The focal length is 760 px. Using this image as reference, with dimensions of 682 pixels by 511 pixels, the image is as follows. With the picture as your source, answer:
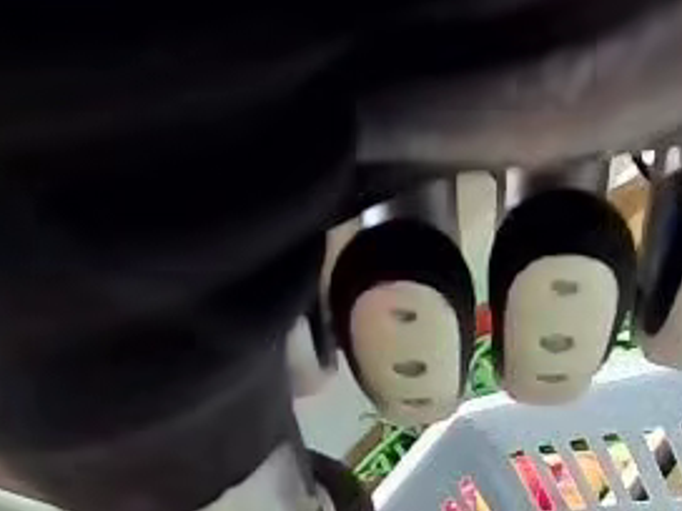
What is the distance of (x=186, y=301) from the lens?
0.066 meters

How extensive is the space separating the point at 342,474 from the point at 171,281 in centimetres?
6.0

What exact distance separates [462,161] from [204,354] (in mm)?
29

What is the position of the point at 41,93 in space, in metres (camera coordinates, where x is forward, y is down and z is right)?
(0.053, -0.010, -0.019)

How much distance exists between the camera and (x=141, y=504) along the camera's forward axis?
79 mm

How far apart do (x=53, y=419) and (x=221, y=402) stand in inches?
0.58

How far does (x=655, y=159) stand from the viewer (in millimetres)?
99

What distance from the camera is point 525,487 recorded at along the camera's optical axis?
291mm

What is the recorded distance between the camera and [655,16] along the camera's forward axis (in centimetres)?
5.9

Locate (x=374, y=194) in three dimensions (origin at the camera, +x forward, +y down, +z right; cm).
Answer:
(7.6, -0.6, 0.3)

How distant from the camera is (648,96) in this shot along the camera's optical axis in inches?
2.49

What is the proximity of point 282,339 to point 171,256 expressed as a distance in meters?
0.017

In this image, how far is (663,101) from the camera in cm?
6.3

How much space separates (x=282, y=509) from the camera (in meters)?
0.090

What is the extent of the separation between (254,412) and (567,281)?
0.142 feet

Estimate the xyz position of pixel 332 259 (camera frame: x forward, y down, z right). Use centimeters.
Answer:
(10.6, 0.1, -0.1)

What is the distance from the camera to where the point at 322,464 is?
0.357 feet
